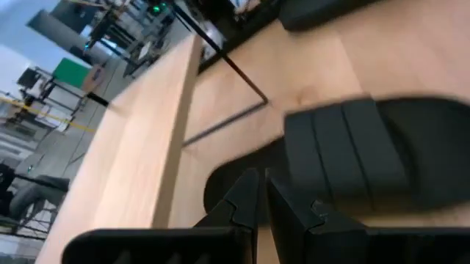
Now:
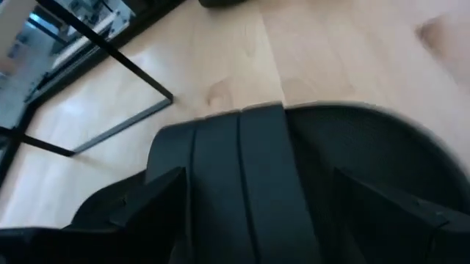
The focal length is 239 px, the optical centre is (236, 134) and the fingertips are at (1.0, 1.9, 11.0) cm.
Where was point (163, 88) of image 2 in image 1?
[260, 91]
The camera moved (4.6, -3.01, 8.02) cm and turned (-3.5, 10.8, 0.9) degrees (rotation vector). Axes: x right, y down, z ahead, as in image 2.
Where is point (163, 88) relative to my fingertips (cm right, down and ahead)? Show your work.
Same point in image 1: (260, 91)
Lens distortion: small
Corrected for the turn = (260, 91) rotated by (3.5, -10.8, -0.9) degrees = (214, 76)
Shift in x = 214 - 163 = 51 px
Pixels from centre = 214 - 236 = -22 px
Depth = (focal length * move right - pixels from centre * move ahead) / shift = (239 * 4.6 - (-22) * 8.02) / 51 = (1099.4 - (-176.44)) / 51 = 1275.84 / 51 = 25.0 cm
Right of the camera = (x - centre x) * depth / focal length = (163 - 236) * 25.0 / 239 = -7.6 cm
Down from the camera = (y - centre y) * depth / focal length = (88 - 134) * 25.0 / 239 = -4.8 cm
Offset = (right, down, depth) - fingertips = (-7.6, -4.8, 25.0) - (1.0, 1.9, 11.0) = (-8.6, -6.7, 14.0) cm
If I closed now, would that point be between the fingertips? no
